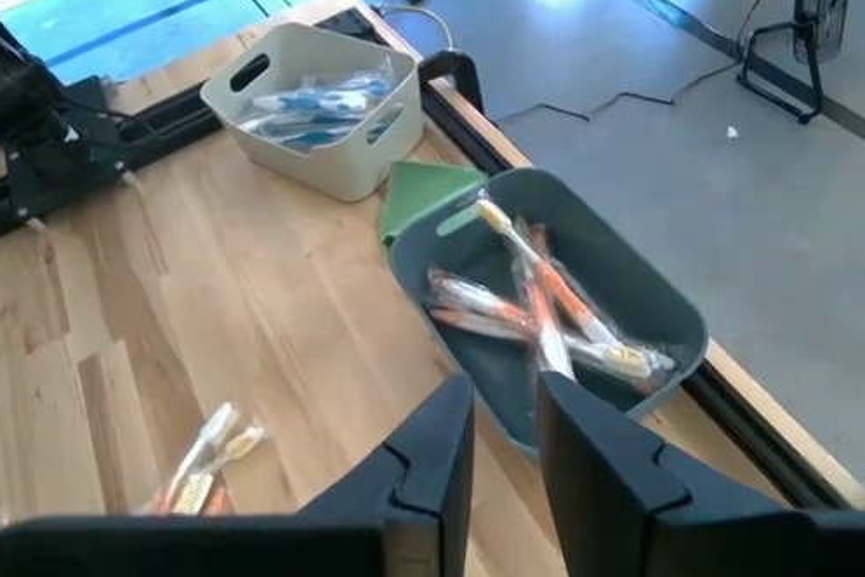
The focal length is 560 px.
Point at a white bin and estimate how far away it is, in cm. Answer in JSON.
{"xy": [341, 167], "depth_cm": 50.9}
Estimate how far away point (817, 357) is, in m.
1.262
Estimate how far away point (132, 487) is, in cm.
42.0
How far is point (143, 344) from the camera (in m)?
0.492
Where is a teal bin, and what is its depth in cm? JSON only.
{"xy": [450, 242], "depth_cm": 44.2}
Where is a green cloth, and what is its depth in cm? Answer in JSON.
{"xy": [422, 185], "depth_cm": 52.8}
